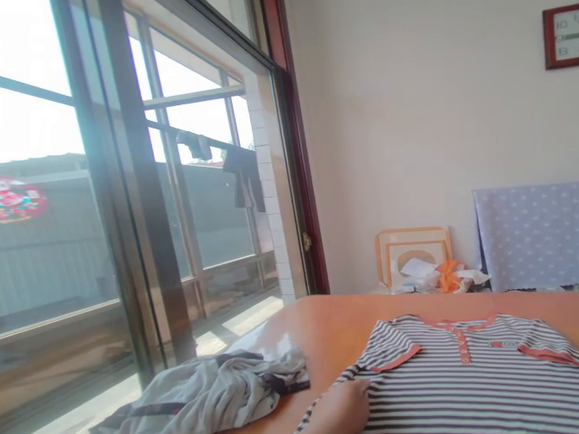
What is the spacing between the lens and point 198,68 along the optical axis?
128.05 inches

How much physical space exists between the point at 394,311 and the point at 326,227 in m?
1.152

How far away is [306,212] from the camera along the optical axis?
1.710m

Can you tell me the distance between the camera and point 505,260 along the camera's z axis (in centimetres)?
118.8

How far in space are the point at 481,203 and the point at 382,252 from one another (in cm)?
77.1

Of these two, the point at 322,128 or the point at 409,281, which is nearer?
the point at 409,281

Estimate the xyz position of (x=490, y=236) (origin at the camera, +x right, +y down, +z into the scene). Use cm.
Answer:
(102.2, 14.1, 119.5)

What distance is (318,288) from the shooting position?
1768 mm

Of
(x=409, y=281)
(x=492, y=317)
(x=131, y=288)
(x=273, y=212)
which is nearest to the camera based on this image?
(x=492, y=317)

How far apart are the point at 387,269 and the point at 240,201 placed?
1848mm

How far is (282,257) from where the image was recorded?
1.868 metres

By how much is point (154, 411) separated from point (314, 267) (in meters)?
1.226

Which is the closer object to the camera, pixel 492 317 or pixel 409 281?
pixel 492 317

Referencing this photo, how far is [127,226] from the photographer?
988 millimetres

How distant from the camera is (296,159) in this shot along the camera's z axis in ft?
5.505

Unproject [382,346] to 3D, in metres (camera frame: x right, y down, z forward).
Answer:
(0.212, 0.412, 0.618)

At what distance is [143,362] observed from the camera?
3.441ft

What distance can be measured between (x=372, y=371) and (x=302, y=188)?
1.316m

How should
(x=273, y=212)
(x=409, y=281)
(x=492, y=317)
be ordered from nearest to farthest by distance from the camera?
(x=492, y=317)
(x=409, y=281)
(x=273, y=212)

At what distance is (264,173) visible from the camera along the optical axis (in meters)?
1.827

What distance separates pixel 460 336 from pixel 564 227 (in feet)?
3.735

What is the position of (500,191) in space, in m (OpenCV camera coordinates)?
(1.062, -0.180, 1.170)
